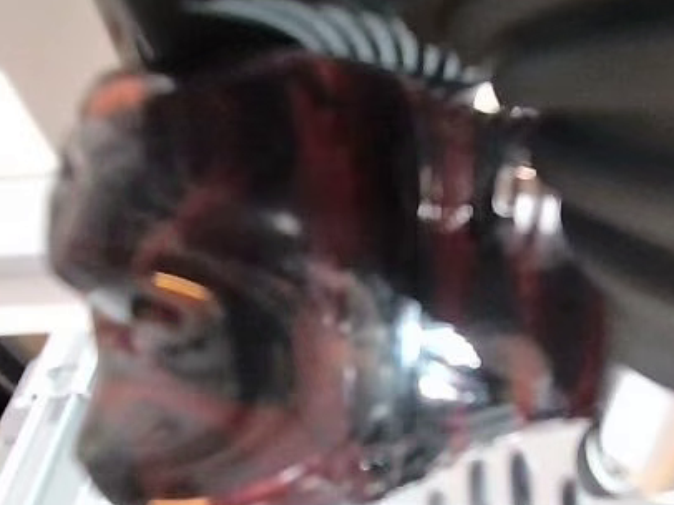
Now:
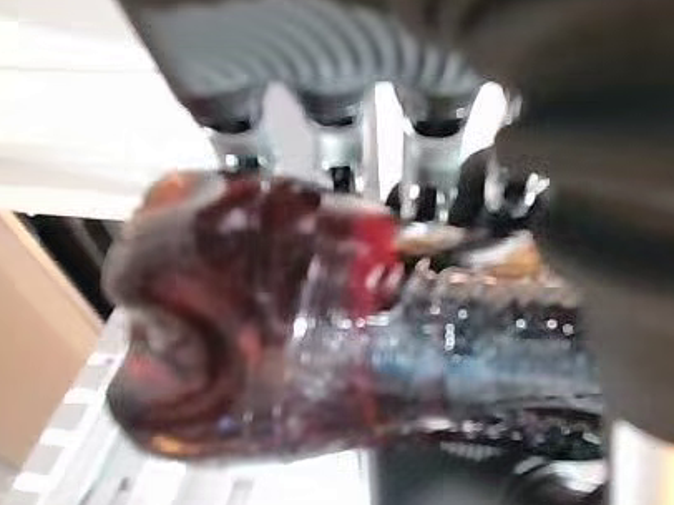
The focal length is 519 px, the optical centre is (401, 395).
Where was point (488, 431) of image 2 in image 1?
moved
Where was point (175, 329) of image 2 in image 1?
moved
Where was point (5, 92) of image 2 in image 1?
out of view
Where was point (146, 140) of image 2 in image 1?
out of view
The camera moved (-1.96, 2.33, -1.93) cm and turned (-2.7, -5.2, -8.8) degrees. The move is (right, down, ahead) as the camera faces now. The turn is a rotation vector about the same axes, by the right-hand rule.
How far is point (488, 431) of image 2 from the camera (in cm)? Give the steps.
In image 1: it moved, so can't triangulate
Estimated depth: about 11.7 cm
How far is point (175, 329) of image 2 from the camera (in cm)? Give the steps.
In image 1: it moved, so can't triangulate
Estimated depth: about 9.6 cm
